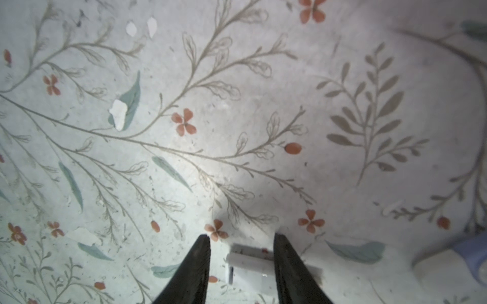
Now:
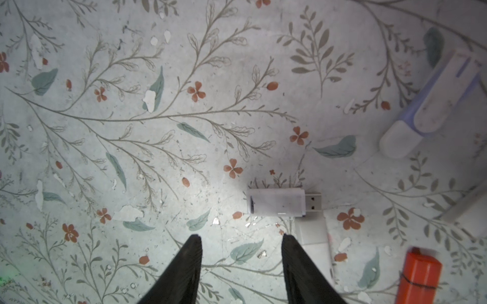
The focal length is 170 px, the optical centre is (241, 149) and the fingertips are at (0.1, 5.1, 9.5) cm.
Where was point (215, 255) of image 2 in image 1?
out of view
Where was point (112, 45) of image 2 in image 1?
[69, 16]
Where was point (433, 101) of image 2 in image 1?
out of view
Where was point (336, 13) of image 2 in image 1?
[425, 70]
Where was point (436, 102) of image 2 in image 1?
out of view
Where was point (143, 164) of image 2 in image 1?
[104, 190]
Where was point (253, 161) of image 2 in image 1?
[243, 231]
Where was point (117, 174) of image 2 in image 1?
[72, 191]
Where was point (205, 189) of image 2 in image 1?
[178, 241]
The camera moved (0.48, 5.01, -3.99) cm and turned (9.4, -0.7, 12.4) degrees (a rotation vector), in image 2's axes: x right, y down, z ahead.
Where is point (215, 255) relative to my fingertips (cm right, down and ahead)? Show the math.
Same point in image 1: out of view, so can't triangulate
Depth by eye ≈ 14.5 cm
Right of the camera ≈ -2.2 cm
Down from the camera ≈ 8.5 cm
Offset = (right, down, depth) - fingertips = (-2.2, 8.5, 14.5) - (0.1, 5.1, 9.5) = (-2.3, 3.4, 5.0) cm
Would the fingertips close on that exact spot? no
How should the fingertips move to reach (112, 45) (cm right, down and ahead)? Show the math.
Same point in image 1: (69, 16)
Lens distortion: small
With the camera's turn undone = (69, 16) rotated by (-9.4, 0.7, -12.4) degrees = (69, 91)
Shift in y = 91 - 45 = 46 px
Pixels from centre = 91 - 149 = -58 px
Depth = (focal length * move down - pixels from centre * move ahead) / shift = (170 * 5.01 - (-58) * (-3.99)) / 46 = (851.7 - 231.42) / 46 = 620.28 / 46 = 13.5 cm
Right of the camera ≈ -10.3 cm
Down from the camera ≈ -7.7 cm
Offset = (right, down, depth) - fingertips = (-10.3, -7.7, 13.5) - (0.1, 5.1, 9.5) = (-10.4, -12.8, 4.0) cm
Would the fingertips close on that exact spot? no
